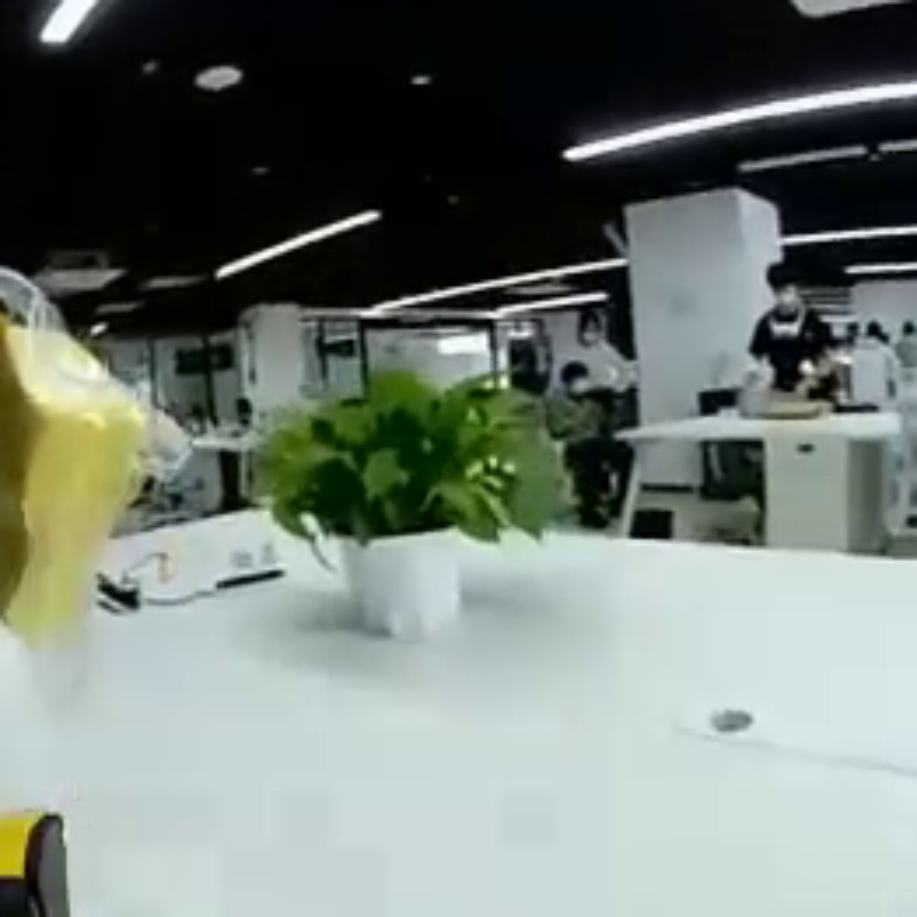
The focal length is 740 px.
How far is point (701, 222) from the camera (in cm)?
548.4
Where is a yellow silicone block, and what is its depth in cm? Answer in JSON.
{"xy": [54, 439], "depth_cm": 18.6}
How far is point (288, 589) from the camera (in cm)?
114.1
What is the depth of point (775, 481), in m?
3.109
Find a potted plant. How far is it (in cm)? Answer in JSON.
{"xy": [404, 467], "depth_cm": 81.7}
